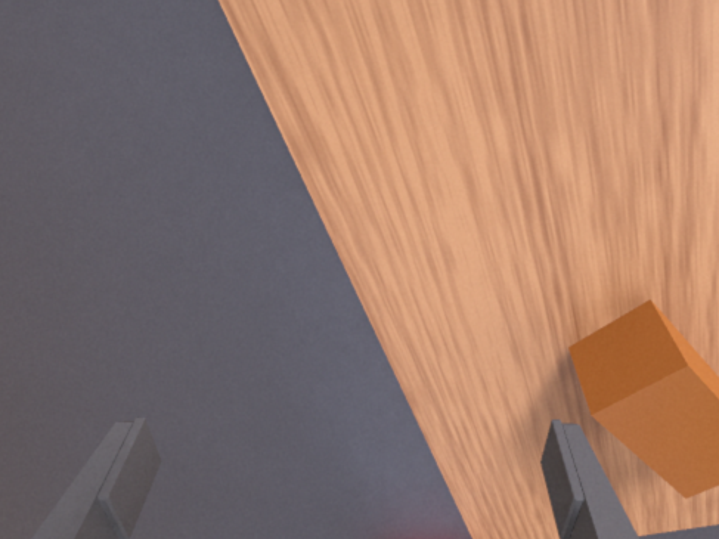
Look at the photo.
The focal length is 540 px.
Question: Not the pixel distance, the real one: how far is the block at (x=666, y=402) from point (x=89, y=33)? Give it in metres.
Answer: About 0.241 m.

Question: Not the pixel distance, the real one: how far is point (x=293, y=99) from point (x=102, y=332)? Give it in metres.
Answer: About 0.146 m.

Question: Not the pixel distance, the real one: how far is point (x=347, y=396) from point (x=609, y=203)? Give it in metres.
Answer: About 0.152 m.

Question: Not the pixel distance, the real one: how far is point (x=297, y=386) from point (x=606, y=163)? Give it in metres.
Answer: About 0.172 m.

Question: For this image, determine the depth of the block at (x=666, y=402). Give it in metres.
Answer: 0.202 m from the camera.

